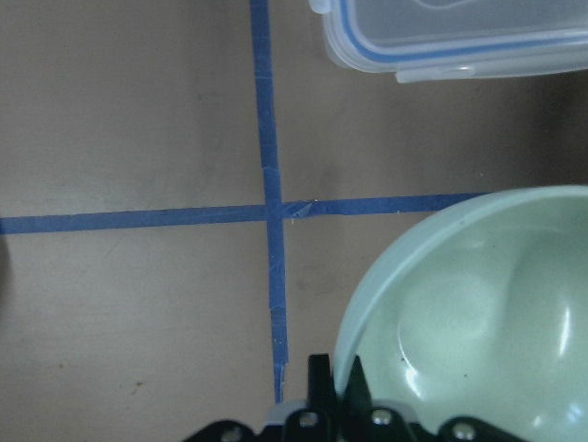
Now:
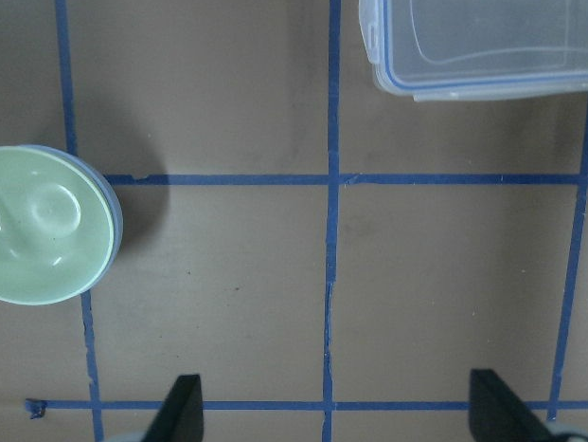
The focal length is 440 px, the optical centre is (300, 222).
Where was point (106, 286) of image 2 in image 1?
out of view
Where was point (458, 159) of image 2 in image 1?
[465, 171]
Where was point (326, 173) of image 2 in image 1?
[261, 202]
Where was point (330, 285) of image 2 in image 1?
[281, 368]
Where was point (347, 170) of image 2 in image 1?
[293, 196]
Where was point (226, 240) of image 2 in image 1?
[112, 313]
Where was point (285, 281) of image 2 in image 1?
[211, 367]
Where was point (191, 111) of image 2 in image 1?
[31, 114]
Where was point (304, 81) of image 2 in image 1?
[214, 56]
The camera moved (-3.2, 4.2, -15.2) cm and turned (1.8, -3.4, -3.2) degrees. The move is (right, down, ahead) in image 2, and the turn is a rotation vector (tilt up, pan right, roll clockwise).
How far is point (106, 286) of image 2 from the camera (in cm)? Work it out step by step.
In image 1: out of view, so can't triangulate
Depth ~ 44.5 cm
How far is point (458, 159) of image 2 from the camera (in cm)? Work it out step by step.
In image 1: (465, 171)
Lens distortion: small
With the camera's turn undone = (465, 171) rotated by (-1.8, 3.4, 3.2) degrees = (497, 194)
Disparity in x = 497 - 458 = 39 px
Pixels from centre = 497 - 300 = 197 px
Depth = (focal length * move right - pixels from centre * move ahead) / disparity = (440 * (-3.2) - 197 * (-15.2)) / 39 = (-1408 - (-2994.4)) / 39 = 1586.4 / 39 = 40.7 cm
